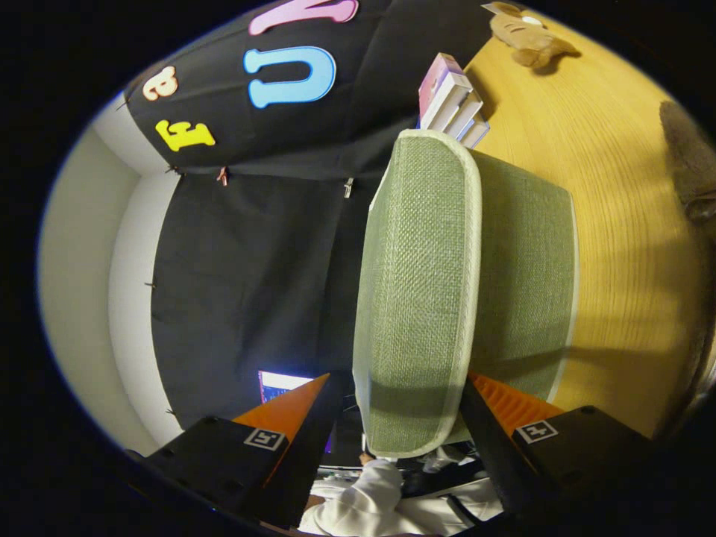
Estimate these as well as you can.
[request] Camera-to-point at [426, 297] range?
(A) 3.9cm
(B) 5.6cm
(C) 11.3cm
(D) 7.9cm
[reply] C
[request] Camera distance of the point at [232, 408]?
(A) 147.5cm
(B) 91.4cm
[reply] B
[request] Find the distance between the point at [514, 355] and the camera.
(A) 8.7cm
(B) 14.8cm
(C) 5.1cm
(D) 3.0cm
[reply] B
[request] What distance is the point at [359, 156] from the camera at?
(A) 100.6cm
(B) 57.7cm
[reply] A
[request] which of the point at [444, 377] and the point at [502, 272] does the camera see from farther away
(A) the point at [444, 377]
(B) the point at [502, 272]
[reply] B
